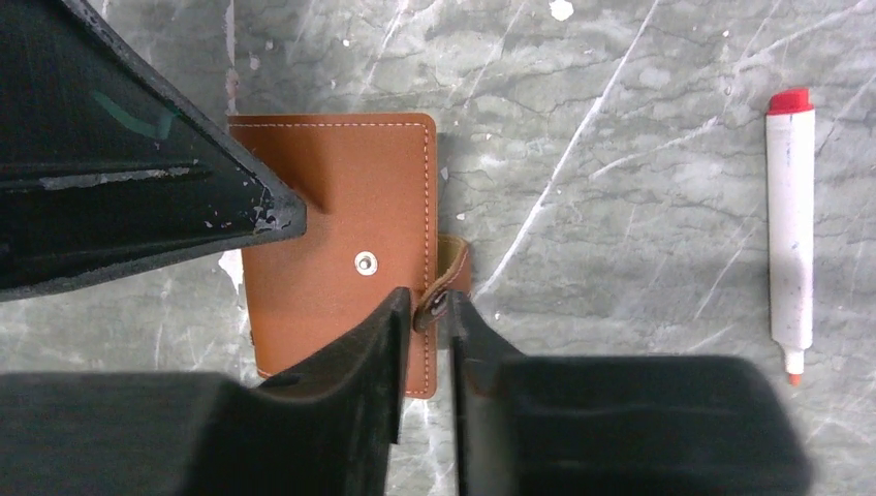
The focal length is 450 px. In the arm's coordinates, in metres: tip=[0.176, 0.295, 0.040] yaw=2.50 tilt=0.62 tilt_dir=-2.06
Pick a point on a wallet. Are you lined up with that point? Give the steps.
Wallet: pixel (354, 160)
Spot straight below the gripper: (431, 295)
Error right in the image ≈ -0.027 m
Error up in the image ≈ 0.045 m
Image right, in the arm's axes = (cos(yaw), sin(yaw)) = (cos(2.50), sin(2.50)) = (-0.801, 0.598)
Image up, in the arm's axes = (-sin(yaw), cos(yaw)) = (-0.598, -0.801)
Move = error right × image right + error up × image up = -0.027 × (-0.801, 0.598) + 0.045 × (-0.598, -0.801) = (-0.005, -0.052) m
Target = tip + move = (0.176, 0.295) + (-0.005, -0.052) = (0.171, 0.243) m
Length of the move = √((-0.005)² + (-0.052)²) = 0.052 m
Lined up (within 0.02 m)? 0.052 ≥ 0.02, so no
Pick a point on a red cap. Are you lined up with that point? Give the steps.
Red cap: pixel (789, 102)
Spot straight below the gripper: (431, 295)
Error right in the image ≈ 0.116 m
Error up in the image ≈ 0.063 m
Image right, in the arm's axes = (cos(yaw), sin(yaw)) = (cos(2.50), sin(2.50)) = (-0.801, 0.598)
Image up, in the arm's axes = (-sin(yaw), cos(yaw)) = (-0.598, -0.801)
Move = error right × image right + error up × image up = 0.116 × (-0.801, 0.598) + 0.063 × (-0.598, -0.801) = (-0.131, 0.019) m
Target = tip + move = (0.176, 0.295) + (-0.131, 0.019) = (0.045, 0.314) m
Length of the move = √((-0.131)² + 0.019²) = 0.132 m
Lined up (within 0.02 m)? 0.132 ≥ 0.02, so no
